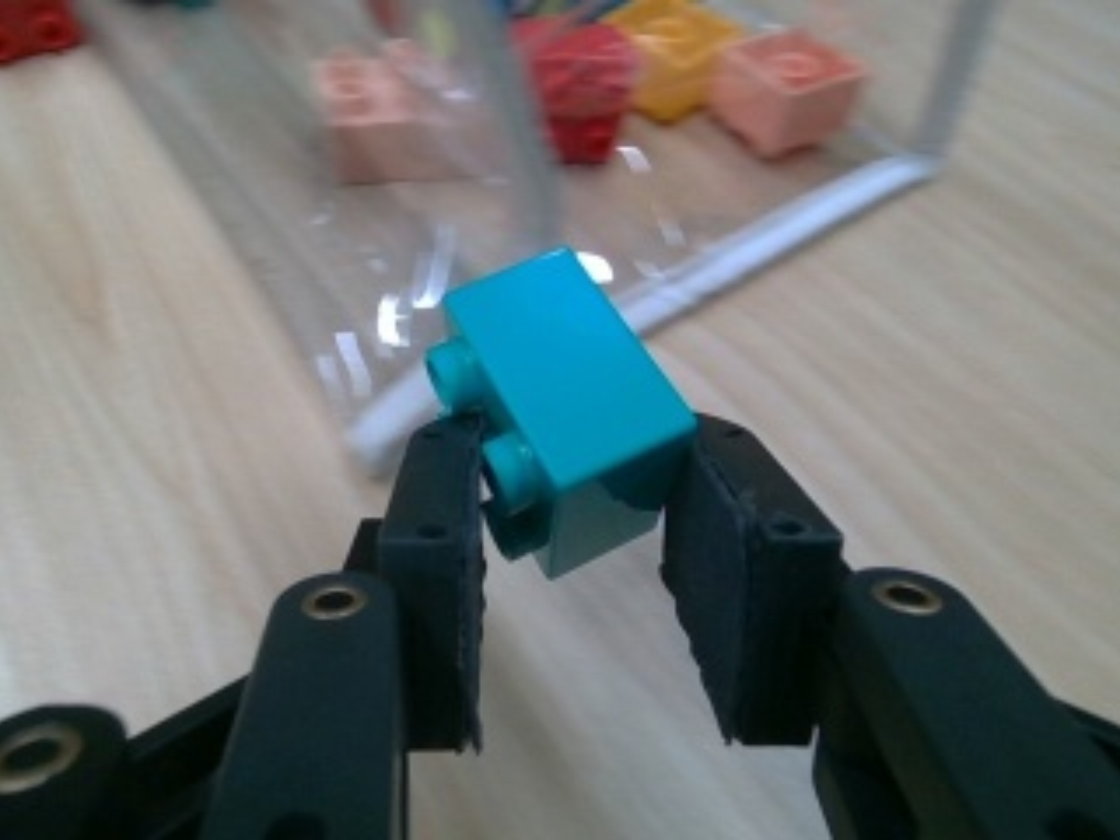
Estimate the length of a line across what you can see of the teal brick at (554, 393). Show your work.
Actual size ≈ 3.8 cm
Opposite edges: (494, 273), (627, 539)
Size in the image = √((627 - 494)² + (539 - 273)²) = 297 px
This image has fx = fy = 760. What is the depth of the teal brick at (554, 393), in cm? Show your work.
Distance from the camera = focal length · actual size / size in the image = 760 · 3.8 / 297 = 9.7 cm
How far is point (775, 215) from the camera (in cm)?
21.0
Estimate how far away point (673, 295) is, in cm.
19.1
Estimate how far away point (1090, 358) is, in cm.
19.9
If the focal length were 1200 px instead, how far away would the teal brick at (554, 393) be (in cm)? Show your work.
Distance from the camera = focal length · actual size / size in the image = 1200 · 3.8 / 297 = 15.4 cm
